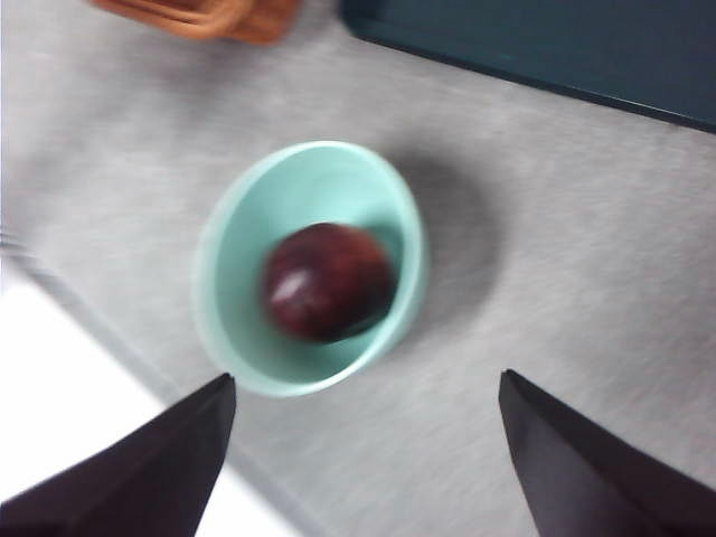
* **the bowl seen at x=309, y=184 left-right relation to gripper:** left
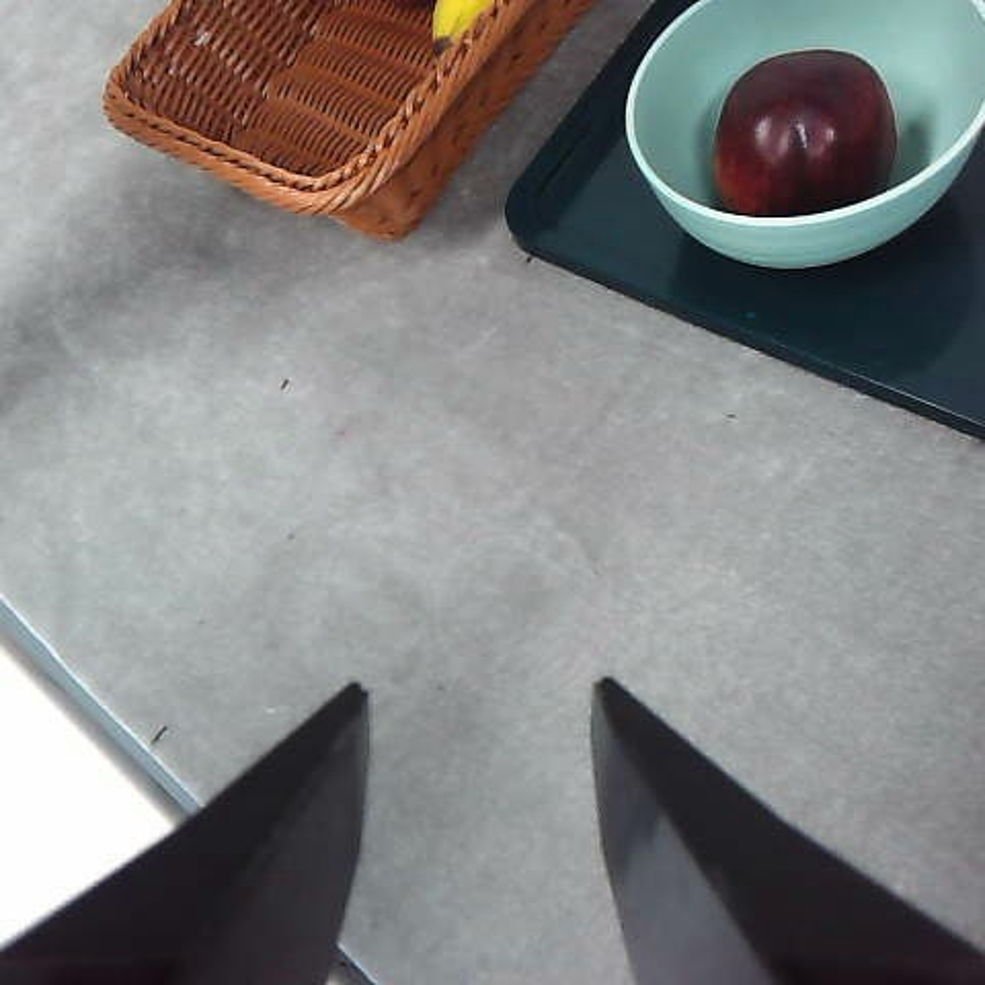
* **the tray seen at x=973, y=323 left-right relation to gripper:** right
